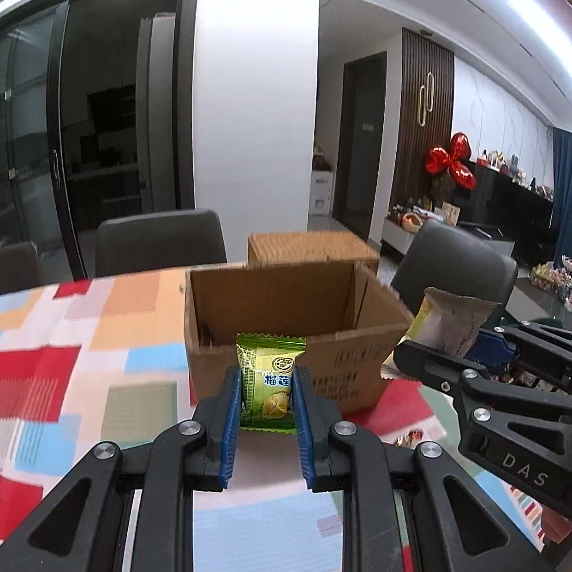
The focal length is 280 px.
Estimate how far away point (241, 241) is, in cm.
150.0
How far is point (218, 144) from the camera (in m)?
1.184
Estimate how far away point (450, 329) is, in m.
0.119
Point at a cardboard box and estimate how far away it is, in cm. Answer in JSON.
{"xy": [294, 247], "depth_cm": 57.1}
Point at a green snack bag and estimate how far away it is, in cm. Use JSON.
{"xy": [265, 357], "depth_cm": 12.5}
